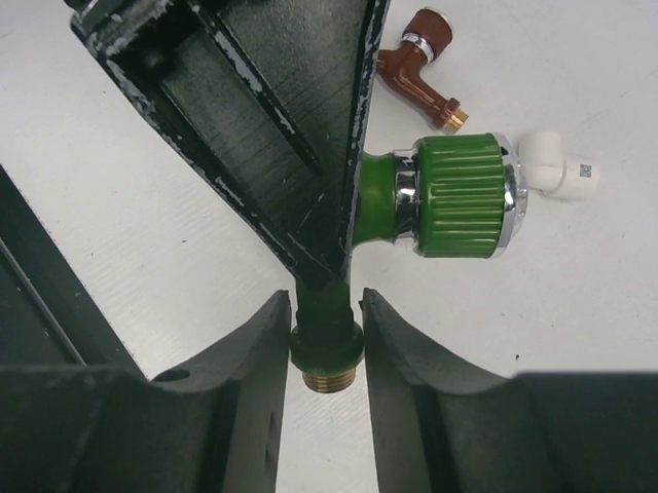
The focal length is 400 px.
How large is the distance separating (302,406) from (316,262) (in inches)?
8.92

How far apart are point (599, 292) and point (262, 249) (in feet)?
0.963

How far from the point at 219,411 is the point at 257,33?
0.082 m

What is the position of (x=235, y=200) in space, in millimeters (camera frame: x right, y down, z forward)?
(-25, -14, 107)

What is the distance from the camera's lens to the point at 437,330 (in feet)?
1.079

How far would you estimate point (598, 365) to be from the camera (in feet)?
1.113

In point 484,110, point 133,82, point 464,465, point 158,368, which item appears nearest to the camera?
point 464,465

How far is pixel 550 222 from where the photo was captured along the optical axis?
0.351m

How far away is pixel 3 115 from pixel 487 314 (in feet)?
1.390

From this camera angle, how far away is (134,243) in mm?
313

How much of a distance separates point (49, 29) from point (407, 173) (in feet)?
1.211

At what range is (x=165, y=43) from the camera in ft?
0.290

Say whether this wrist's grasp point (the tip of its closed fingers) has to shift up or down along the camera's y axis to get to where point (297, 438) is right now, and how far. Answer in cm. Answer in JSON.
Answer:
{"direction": "down", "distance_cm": 12.6}

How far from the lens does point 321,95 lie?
100 millimetres

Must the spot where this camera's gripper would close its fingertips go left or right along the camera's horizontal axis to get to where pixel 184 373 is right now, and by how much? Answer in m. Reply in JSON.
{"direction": "left", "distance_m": 0.027}

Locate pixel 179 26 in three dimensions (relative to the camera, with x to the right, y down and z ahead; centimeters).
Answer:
(-3.3, -4.9, 8.6)

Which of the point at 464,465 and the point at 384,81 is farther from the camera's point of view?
the point at 384,81

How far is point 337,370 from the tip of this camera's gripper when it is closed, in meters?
0.027

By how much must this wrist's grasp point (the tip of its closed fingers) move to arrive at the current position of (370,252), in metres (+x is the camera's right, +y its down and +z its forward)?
(0.035, -0.017, 0.181)

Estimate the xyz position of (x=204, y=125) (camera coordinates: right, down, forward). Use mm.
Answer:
(-31, -31, 99)

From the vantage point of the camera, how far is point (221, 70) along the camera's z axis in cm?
9.5

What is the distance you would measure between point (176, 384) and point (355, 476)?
0.287 meters

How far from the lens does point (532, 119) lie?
14.22 inches

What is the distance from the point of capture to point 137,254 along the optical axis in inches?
12.28

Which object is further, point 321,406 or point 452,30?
point 452,30

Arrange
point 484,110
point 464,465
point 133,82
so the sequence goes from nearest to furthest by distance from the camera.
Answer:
point 464,465, point 133,82, point 484,110

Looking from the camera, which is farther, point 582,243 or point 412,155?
point 582,243
